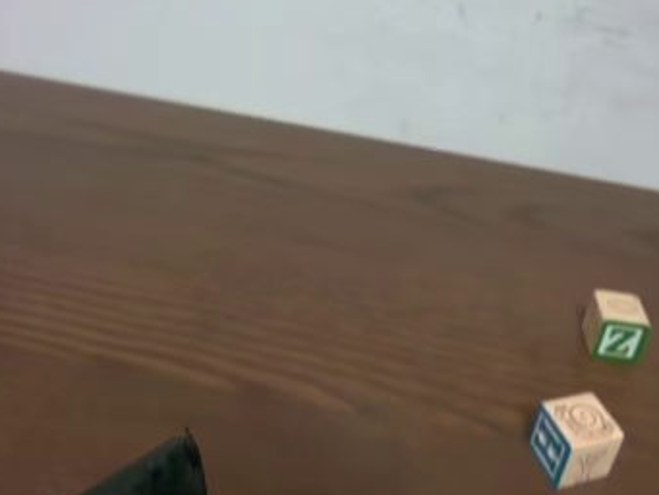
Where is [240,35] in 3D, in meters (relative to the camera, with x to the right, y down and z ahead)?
(-0.077, -0.189, 0.584)

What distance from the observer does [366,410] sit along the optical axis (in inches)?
12.52

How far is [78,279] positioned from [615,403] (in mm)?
318

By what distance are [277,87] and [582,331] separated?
14.38 inches

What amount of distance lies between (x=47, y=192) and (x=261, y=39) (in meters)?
0.23

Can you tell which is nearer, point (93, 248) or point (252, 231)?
point (93, 248)

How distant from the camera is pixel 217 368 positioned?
340mm

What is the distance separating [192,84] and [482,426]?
0.44 m

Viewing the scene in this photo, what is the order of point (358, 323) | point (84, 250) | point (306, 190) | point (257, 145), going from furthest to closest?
point (257, 145), point (306, 190), point (84, 250), point (358, 323)

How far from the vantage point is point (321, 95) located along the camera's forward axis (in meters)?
0.59

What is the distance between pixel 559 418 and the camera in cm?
27.6

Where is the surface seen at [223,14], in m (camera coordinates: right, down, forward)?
(-0.091, -0.206, 0.579)

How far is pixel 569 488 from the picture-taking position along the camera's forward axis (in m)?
0.28

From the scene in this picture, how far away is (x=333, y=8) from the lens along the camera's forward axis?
551 mm

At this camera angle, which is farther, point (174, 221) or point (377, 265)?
point (174, 221)

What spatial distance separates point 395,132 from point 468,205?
127 mm

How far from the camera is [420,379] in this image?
338 millimetres

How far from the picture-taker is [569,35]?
510 mm

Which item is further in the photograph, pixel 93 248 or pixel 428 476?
pixel 93 248

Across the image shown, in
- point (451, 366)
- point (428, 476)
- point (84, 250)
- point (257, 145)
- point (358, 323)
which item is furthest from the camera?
point (257, 145)

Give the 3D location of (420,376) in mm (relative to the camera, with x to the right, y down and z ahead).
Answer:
(50, 70, 341)

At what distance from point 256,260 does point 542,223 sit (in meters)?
0.23

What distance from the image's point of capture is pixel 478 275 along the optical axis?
423mm
